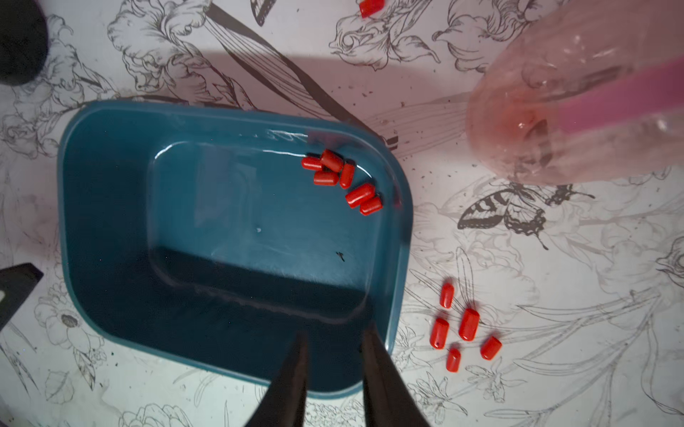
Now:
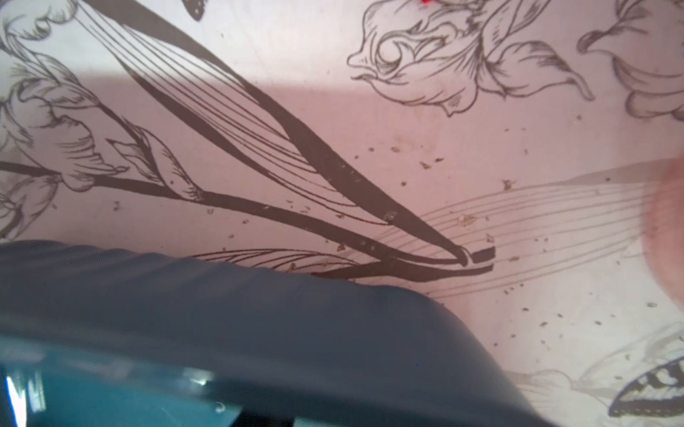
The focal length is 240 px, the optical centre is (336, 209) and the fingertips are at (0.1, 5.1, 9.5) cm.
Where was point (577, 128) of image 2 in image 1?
[433, 76]
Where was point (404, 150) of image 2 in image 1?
[354, 87]
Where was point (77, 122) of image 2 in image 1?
[199, 75]
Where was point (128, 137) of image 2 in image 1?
[223, 82]
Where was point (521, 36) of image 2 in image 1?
[406, 33]
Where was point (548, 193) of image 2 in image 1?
[421, 108]
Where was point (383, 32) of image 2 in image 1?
[345, 31]
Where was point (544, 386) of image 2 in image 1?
[424, 212]
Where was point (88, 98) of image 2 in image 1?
[205, 63]
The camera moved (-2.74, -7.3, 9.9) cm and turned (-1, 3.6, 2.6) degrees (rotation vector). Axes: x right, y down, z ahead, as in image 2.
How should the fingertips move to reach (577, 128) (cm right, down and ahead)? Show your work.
Same point in image 1: (433, 76)
Lens distortion: small
Corrected for the turn = (433, 76) rotated by (1, -3.6, -2.6) degrees = (411, 70)
Disparity in x = 411 - 577 = -166 px
Pixels from centre = 411 - 336 = 75 px
Depth = (focal length × move right - pixels from centre × move ahead) / disparity = (240 × (-2.74) - 75 × 9.9) / (-166) = (-657.6 - 742.5) / (-166) = -1400.1 / (-166) = 8.4 cm
Right of the camera ≈ 8.5 cm
Down from the camera ≈ -2.6 cm
From the fingertips = (right, down, depth) - fingertips = (8.5, -2.6, 8.4) - (0.1, 5.1, 9.5) = (8.4, -7.7, -1.1) cm
Between the fingers? no
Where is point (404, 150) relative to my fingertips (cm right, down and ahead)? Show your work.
Same point in image 1: (354, 87)
Lens distortion: small
Corrected for the turn = (354, 87) rotated by (1, -3.6, -2.6) degrees = (333, 82)
Disparity in x = 333 - 404 = -71 px
Pixels from centre = 333 - 336 = -3 px
Depth = (focal length × move right - pixels from centre × move ahead) / disparity = (240 × (-2.74) - (-3) × 9.9) / (-71) = (-657.6 - (-29.7)) / (-71) = -627.9 / (-71) = 8.8 cm
Right of the camera ≈ 2.5 cm
Down from the camera ≈ -2.0 cm
From the fingertips = (right, down, depth) - fingertips = (2.5, -2.0, 8.8) - (0.1, 5.1, 9.5) = (2.4, -7.1, -0.7) cm
Between the fingers? no
